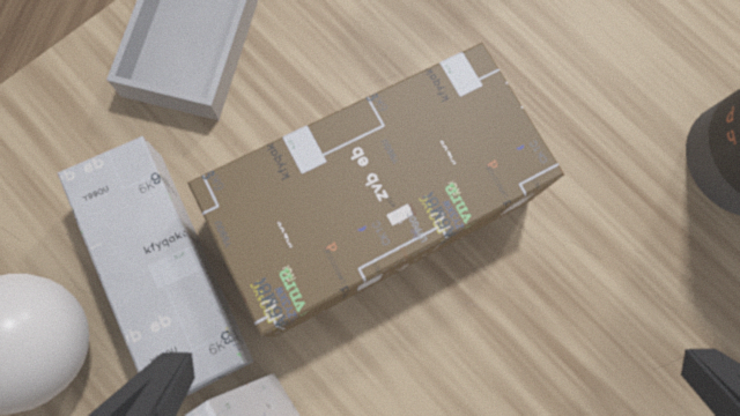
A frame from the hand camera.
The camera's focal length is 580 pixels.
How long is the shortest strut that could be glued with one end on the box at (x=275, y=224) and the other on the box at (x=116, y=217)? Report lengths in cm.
0.9

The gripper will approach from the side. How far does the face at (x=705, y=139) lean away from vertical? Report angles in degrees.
1

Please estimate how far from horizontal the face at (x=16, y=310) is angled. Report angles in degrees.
36

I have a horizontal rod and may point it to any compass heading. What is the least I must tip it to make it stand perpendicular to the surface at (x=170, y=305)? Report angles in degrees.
90

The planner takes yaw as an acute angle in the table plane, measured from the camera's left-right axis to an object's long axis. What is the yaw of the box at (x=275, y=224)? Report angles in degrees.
28

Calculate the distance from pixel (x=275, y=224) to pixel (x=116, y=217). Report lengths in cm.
5.6

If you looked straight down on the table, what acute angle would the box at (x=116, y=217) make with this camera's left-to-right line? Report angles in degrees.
63

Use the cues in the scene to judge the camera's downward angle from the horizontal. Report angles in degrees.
76

